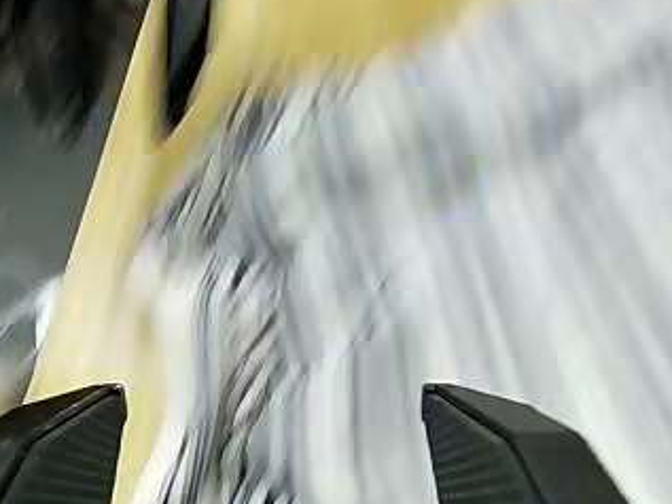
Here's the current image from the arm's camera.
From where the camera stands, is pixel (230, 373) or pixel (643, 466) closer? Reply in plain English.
Going with pixel (643, 466).
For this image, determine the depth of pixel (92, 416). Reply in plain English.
It's 0.085 meters away.
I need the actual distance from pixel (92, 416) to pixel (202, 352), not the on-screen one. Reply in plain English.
Just about 0.162 meters.
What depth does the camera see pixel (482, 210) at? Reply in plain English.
About 0.241 meters.
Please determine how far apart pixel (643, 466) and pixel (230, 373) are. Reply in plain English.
0.136 meters
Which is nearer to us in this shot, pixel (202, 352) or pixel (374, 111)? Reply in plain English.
Pixel (202, 352) is nearer the lens.
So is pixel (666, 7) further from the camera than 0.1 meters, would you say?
yes
